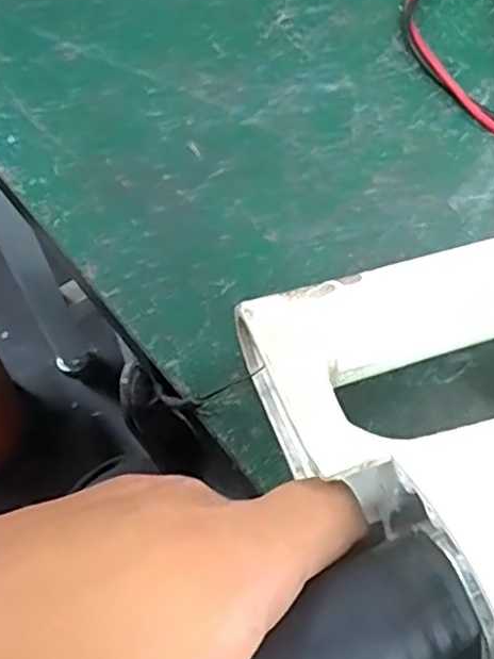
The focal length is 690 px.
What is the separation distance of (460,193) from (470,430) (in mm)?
135

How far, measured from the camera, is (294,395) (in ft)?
0.614

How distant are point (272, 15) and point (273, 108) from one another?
2.92 inches

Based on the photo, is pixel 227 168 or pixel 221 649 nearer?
pixel 221 649

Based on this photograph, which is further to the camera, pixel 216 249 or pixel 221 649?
pixel 216 249

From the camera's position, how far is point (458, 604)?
0.489 ft

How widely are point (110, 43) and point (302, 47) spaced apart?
0.096m

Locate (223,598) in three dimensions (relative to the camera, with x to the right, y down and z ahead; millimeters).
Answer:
(-5, 51, 135)

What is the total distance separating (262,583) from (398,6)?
12.14 inches

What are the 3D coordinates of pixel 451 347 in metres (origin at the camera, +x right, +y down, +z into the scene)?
(0.065, 0.006, 0.219)

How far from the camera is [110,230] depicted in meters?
0.270

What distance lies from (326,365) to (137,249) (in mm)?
101

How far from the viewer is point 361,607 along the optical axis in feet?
0.497

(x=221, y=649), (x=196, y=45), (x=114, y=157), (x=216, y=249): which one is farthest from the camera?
(x=196, y=45)

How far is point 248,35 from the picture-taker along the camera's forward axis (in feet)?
1.108

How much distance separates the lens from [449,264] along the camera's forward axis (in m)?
0.219

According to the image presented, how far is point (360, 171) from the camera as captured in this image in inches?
11.18

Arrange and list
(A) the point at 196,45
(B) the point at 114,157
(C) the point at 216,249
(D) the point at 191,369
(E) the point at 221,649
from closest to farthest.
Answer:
(E) the point at 221,649 → (D) the point at 191,369 → (C) the point at 216,249 → (B) the point at 114,157 → (A) the point at 196,45

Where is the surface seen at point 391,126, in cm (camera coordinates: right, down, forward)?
(6.4, -9.0, 29.9)

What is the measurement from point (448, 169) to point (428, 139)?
20mm

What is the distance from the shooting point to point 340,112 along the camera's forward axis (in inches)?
11.99

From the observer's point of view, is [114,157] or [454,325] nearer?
[454,325]

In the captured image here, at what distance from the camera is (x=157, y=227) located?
0.890 feet
